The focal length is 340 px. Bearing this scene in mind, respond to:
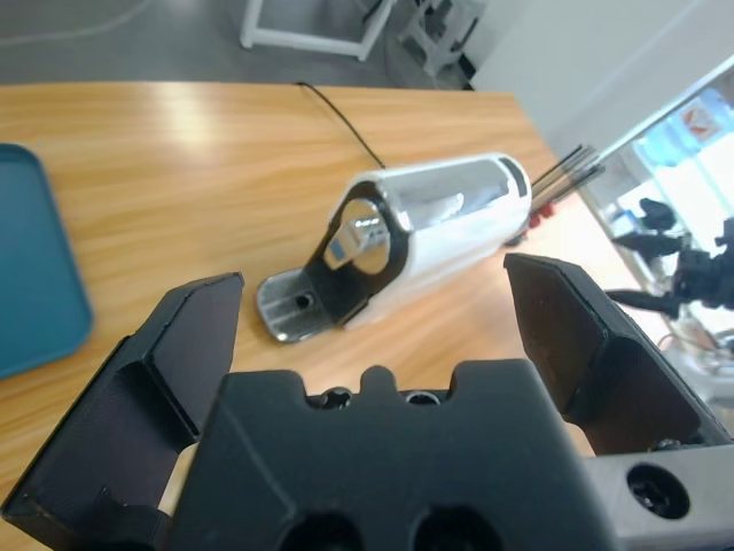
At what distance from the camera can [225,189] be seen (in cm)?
43.9

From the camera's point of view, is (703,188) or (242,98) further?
(703,188)

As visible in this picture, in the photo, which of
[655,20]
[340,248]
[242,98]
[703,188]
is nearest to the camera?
[340,248]

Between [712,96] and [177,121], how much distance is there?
2.260 metres

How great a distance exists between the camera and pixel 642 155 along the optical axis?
6.003 feet

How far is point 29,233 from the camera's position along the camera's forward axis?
320mm

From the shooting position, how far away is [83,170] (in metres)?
0.368

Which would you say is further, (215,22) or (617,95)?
(617,95)

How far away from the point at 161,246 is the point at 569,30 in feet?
8.006

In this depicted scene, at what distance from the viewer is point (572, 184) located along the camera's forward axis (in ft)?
1.843

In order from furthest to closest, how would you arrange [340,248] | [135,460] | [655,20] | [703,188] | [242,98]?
1. [703,188]
2. [655,20]
3. [242,98]
4. [340,248]
5. [135,460]

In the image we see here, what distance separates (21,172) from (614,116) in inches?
93.33

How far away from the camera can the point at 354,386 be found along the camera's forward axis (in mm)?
422

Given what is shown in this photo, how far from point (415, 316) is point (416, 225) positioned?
245 mm

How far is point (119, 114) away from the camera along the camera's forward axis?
411mm

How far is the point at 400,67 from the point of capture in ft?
7.313

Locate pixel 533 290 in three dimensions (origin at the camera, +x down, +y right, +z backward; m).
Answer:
(-0.002, 0.049, -0.105)

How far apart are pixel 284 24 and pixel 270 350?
2.070 m

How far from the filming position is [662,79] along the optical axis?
161.5cm

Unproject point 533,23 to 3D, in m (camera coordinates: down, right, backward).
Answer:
(-1.624, 0.946, -1.987)

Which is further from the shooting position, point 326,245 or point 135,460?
point 326,245

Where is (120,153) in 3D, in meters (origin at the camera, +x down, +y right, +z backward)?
(-0.169, -0.296, -0.394)

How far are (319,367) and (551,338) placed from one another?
0.342m
